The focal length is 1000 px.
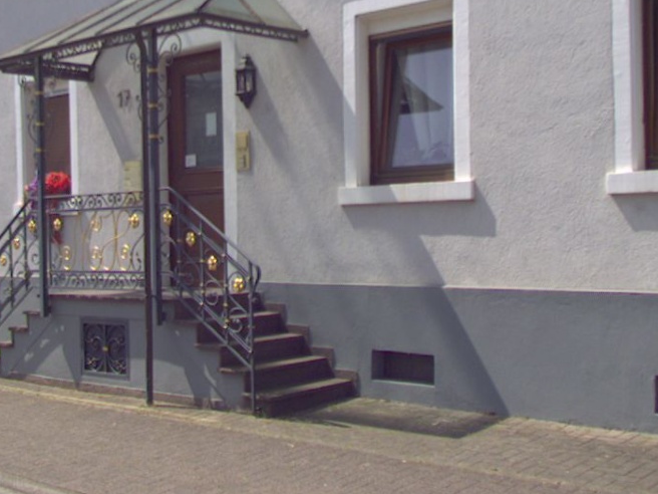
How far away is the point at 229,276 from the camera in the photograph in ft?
29.8

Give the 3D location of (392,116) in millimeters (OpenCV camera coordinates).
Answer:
(517, -1071, 8540)

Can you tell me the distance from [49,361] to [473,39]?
4.77 metres

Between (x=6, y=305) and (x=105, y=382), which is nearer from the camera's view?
(x=105, y=382)

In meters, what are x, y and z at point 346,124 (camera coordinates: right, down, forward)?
(0.13, -0.99, 8.32)

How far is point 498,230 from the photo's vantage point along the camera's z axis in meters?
7.50

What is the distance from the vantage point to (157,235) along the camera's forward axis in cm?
816

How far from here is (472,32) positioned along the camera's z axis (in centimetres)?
756

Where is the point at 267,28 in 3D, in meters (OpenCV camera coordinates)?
(-0.52, -1.75, 8.20)

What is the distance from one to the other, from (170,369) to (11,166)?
441 cm

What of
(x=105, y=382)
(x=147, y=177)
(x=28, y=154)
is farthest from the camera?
(x=28, y=154)

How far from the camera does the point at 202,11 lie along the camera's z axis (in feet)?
24.7

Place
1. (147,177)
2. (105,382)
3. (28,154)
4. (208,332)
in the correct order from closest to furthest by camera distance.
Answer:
(208,332) < (105,382) < (147,177) < (28,154)

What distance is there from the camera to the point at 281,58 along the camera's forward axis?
8.75 m

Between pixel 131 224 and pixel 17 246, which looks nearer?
pixel 131 224

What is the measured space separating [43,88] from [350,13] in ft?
14.7

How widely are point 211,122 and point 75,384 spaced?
3.15 metres

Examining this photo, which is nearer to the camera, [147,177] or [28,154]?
[147,177]

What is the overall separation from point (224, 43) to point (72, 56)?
54.8 inches

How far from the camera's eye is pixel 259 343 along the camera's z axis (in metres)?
7.73

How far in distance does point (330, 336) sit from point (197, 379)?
1.17 meters

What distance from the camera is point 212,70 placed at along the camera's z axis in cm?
951

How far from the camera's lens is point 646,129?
6.88 metres
